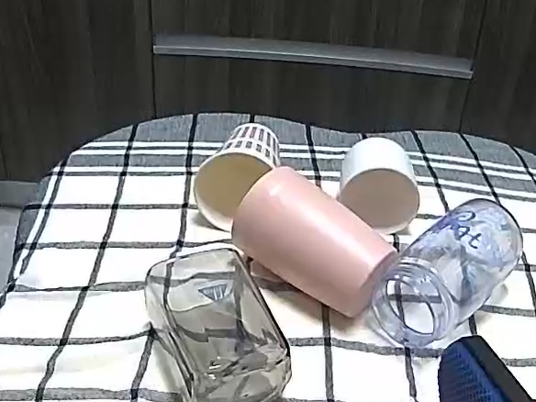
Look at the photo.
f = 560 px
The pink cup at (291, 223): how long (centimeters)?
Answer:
11 cm or so.
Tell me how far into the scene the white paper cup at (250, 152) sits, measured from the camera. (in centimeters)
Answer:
Around 44 cm.
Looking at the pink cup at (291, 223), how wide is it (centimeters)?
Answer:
Something like 7 cm.
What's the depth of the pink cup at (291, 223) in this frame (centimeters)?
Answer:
I'd estimate 39 cm.
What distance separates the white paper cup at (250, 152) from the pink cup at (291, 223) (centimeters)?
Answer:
Approximately 8 cm.
